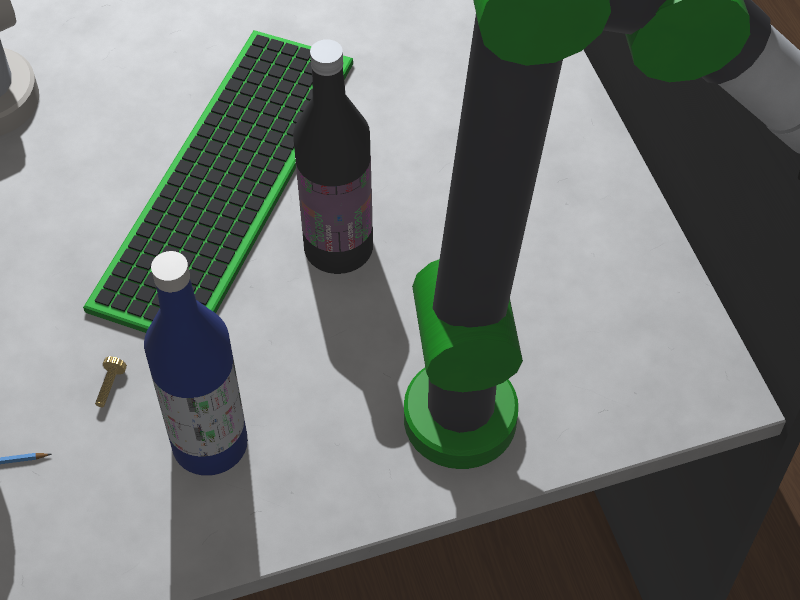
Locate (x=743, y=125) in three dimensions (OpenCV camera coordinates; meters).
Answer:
(0.326, -0.166, 1.372)

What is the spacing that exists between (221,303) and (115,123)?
290mm

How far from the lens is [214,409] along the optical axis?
4.346ft

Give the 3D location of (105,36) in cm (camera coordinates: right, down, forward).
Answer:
(-35.9, -32.1, 175.9)

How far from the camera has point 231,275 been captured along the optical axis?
1.541m

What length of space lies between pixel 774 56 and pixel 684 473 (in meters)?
0.818

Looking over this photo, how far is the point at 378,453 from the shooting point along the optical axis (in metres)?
1.434

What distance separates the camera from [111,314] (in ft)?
4.961

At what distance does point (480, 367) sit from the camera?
1284 mm

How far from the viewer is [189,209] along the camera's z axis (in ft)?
5.205

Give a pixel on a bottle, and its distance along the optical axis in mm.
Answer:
[194,374], 1267 mm

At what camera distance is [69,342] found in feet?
4.951

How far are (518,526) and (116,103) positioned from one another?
0.906m

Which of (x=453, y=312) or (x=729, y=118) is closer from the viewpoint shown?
(x=453, y=312)

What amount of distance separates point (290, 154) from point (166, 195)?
0.485 ft

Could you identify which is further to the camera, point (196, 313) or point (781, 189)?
point (781, 189)

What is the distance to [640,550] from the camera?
2.057 m

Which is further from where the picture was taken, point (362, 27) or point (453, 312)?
point (362, 27)
